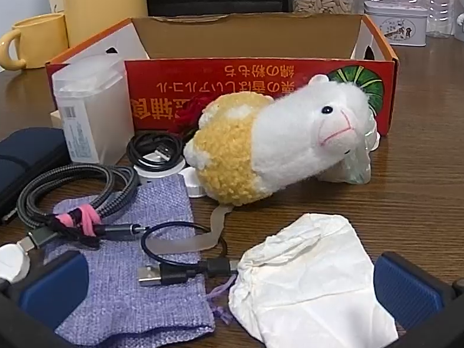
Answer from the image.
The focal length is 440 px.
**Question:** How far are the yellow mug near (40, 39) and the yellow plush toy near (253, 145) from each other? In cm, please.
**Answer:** approximately 53.9 cm

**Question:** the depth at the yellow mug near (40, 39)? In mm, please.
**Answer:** approximately 653 mm

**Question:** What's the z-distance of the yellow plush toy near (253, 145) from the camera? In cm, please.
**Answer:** approximately 26.5 cm

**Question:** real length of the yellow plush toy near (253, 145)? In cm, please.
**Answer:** approximately 11.5 cm

